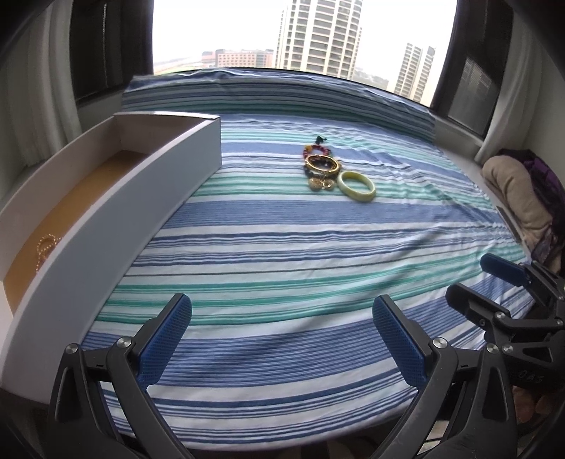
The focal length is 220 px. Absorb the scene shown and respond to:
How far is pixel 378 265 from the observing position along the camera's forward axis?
0.28 metres

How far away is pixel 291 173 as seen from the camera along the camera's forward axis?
0.39 metres

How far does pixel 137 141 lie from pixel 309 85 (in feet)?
1.72

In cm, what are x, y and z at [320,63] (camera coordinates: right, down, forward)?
(15.0, -65.7, 64.1)

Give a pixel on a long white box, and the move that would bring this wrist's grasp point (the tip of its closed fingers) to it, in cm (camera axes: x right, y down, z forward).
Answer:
(117, 212), offset (-17.4, -5.8, 5.3)

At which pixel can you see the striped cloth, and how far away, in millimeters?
(283, 247), 277 millimeters

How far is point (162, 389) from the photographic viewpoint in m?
0.14

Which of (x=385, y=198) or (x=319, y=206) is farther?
(x=385, y=198)

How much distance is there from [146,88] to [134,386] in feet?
2.53

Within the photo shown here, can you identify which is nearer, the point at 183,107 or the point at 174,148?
the point at 174,148

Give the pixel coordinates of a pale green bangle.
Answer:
(356, 181)

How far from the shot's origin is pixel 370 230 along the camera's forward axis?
317 mm

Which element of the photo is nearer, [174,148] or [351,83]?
[174,148]

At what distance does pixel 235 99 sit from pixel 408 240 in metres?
0.60

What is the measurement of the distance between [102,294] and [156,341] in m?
0.19

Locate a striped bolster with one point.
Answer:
(283,95)

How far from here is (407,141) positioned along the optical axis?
63.9 centimetres

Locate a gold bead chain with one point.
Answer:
[45, 247]

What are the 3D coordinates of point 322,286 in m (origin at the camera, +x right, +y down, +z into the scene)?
(0.048, 0.061, 0.246)

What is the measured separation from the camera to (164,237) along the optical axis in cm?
26.4

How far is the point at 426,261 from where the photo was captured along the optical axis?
0.947 ft

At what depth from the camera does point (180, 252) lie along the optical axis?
25.2 cm

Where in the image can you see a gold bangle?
[322, 163]
